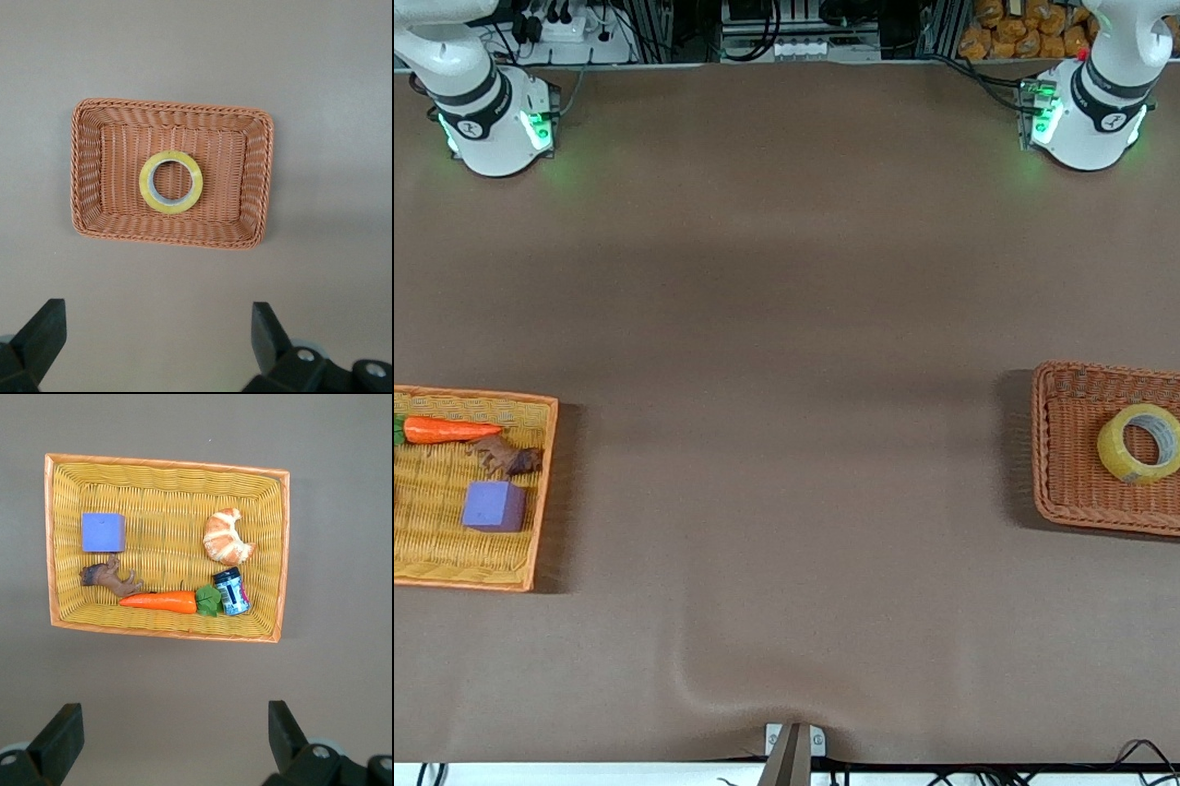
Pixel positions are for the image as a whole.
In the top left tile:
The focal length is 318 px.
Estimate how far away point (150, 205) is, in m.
0.57
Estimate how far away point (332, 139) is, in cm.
58.6
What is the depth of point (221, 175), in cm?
60.0
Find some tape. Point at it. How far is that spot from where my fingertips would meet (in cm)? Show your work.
Where the fingertips would meet: at (159, 319), depth ≈ 16.4 cm
Tape: at (170, 182), depth ≈ 60.7 cm
Forward = object depth − fingertip depth = 60.7 − 16.4 = 44.3 cm
Right of the fingertips ≈ -0.6 cm
Down from the fingertips ≈ -9.5 cm
Distance = √(forward² + right² + down²) = √(44.3² + (-0.6)² + (-9.5)²) = 45.3 cm
